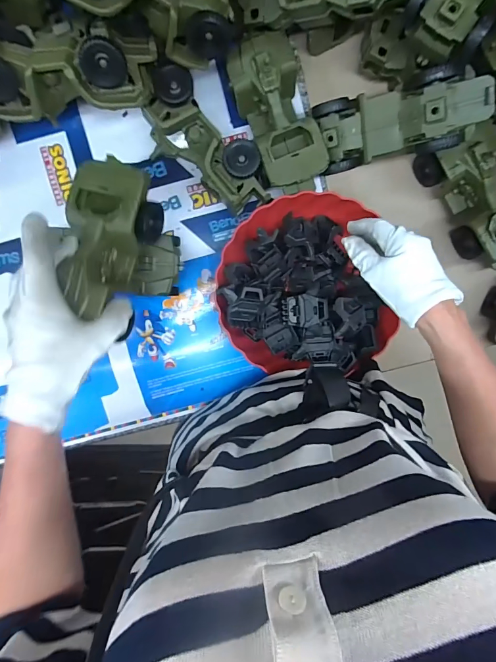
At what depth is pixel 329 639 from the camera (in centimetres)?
15.6

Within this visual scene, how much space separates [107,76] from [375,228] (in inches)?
12.67

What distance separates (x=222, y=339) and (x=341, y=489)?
1.089 feet

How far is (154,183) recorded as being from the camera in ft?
1.675

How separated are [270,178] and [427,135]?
180 millimetres

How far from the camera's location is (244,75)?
1.414 ft

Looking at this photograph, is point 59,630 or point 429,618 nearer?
point 429,618

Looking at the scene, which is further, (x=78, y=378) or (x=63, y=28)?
(x=63, y=28)

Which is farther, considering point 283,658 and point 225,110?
point 225,110

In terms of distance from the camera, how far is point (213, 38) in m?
0.370

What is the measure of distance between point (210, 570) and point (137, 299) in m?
0.402

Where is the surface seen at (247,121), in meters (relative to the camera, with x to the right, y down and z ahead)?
(0.000, -0.275, 0.485)

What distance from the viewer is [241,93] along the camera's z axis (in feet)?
1.455

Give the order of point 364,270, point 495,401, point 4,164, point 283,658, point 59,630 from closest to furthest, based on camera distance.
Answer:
point 283,658, point 59,630, point 495,401, point 364,270, point 4,164

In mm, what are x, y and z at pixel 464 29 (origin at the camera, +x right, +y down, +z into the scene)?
(207, -287, 353)

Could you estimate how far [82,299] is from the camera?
349 millimetres

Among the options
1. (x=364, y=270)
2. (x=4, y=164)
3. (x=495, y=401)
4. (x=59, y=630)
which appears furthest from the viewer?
(x=4, y=164)

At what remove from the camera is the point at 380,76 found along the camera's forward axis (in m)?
0.466

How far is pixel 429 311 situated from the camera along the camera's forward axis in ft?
1.178

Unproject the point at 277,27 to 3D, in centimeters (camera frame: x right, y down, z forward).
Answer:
(3.4, -34.8, 42.4)

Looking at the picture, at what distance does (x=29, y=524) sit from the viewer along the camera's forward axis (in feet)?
1.020

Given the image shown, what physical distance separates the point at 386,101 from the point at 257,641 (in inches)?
19.57

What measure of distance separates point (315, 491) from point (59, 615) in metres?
0.239
